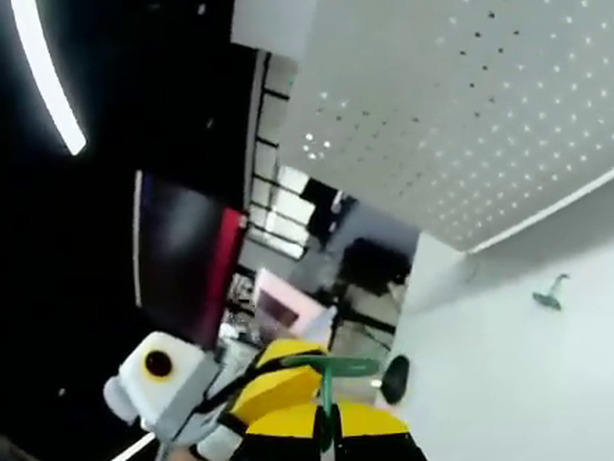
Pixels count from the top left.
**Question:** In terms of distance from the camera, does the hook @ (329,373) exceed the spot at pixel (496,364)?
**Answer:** No.

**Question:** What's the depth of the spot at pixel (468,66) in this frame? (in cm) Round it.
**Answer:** About 22 cm.

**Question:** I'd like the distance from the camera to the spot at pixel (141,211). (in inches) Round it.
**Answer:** About 30 in.

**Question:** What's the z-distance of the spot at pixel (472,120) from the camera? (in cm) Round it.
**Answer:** About 26 cm.

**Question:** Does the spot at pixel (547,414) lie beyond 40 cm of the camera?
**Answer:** No.

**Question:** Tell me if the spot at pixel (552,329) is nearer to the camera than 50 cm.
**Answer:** Yes.

